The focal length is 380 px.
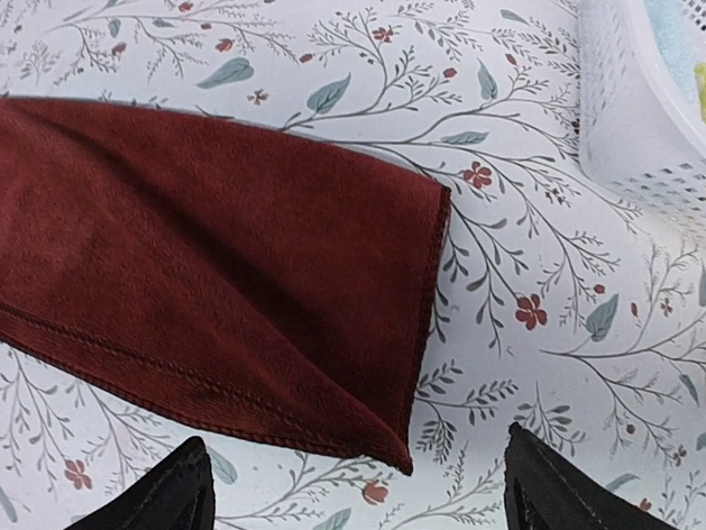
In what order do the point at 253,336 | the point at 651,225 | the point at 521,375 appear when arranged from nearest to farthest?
the point at 253,336 < the point at 521,375 < the point at 651,225

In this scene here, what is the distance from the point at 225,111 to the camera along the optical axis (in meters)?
0.186

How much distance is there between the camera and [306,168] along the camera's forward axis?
174 mm

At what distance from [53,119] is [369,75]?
0.637 feet

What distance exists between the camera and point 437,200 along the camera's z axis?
17.4cm

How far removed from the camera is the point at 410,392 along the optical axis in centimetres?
16.1

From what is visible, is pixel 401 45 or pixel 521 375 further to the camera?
pixel 401 45

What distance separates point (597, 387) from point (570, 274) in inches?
2.56

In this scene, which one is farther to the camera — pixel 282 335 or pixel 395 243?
pixel 395 243

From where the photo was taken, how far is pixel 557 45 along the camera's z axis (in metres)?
0.218

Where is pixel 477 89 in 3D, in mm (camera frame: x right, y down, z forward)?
(73, -104, 201)

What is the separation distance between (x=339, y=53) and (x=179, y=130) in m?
0.101

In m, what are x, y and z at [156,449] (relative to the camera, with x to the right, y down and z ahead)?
(-0.093, 0.087, 0.150)

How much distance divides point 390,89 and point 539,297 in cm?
13.7

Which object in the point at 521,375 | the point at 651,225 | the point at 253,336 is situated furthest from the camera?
the point at 651,225

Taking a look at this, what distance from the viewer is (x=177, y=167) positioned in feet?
0.560

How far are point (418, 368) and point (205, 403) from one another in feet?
0.313

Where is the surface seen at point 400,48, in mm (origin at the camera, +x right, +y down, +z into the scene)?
(28, -129, 203)

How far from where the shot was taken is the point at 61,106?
0.572 feet

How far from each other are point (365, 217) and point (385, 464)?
4.47 inches

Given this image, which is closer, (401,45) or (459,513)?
(459,513)

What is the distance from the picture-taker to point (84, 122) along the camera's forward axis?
0.173 metres

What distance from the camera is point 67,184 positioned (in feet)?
0.529
